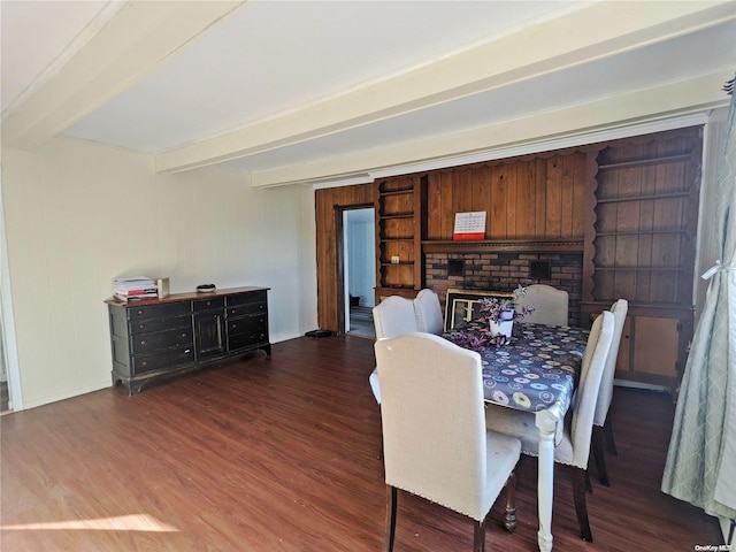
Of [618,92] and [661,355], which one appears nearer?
[618,92]

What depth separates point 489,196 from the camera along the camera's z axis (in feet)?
14.1

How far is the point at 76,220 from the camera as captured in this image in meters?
3.60

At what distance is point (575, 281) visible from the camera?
3.81m

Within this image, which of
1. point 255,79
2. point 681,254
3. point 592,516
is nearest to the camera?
point 592,516

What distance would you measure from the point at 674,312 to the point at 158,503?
4132 millimetres

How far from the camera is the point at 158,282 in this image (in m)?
3.91

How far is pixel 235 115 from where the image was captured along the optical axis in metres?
2.97

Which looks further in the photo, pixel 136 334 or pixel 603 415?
pixel 136 334

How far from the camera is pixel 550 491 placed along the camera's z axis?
5.44ft

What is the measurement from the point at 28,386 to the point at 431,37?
14.0 feet

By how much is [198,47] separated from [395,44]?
3.37ft

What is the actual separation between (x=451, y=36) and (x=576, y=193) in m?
2.51

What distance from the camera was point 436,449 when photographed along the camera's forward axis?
5.01 feet

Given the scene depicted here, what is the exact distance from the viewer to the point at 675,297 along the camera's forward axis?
3367mm

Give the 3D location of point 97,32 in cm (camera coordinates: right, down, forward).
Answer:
(-131, -118, 182)

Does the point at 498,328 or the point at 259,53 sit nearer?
the point at 259,53

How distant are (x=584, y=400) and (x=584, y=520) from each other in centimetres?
58

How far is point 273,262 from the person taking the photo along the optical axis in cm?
555

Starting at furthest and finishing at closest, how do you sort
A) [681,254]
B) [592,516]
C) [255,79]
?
[681,254] → [255,79] → [592,516]

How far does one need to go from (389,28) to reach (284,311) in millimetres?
4494

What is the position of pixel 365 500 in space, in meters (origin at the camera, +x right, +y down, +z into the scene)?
(-0.02, 1.24, 2.07)

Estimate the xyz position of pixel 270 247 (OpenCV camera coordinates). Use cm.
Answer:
(-143, -41, 550)
